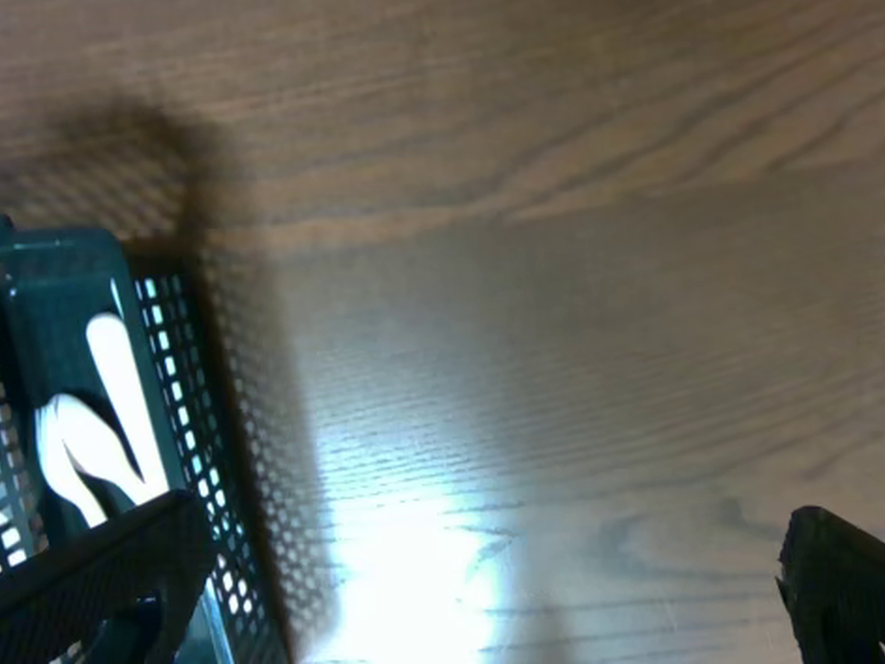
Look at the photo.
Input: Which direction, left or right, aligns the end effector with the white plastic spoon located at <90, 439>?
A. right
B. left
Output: B
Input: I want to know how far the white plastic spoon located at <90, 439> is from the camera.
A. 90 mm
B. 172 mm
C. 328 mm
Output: C
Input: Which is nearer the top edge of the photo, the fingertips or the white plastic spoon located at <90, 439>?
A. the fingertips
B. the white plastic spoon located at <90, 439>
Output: B
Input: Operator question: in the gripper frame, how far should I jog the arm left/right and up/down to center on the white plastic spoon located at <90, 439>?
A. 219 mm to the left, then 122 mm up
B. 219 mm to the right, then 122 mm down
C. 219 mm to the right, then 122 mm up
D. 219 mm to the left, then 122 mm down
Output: D
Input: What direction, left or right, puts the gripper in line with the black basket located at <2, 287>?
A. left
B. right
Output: A
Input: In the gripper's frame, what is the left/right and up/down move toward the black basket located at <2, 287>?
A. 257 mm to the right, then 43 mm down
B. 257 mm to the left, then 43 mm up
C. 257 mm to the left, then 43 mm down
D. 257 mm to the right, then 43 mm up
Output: C
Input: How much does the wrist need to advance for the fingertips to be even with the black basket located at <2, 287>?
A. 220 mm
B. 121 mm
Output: A
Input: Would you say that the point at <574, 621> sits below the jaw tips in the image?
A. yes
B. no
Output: A
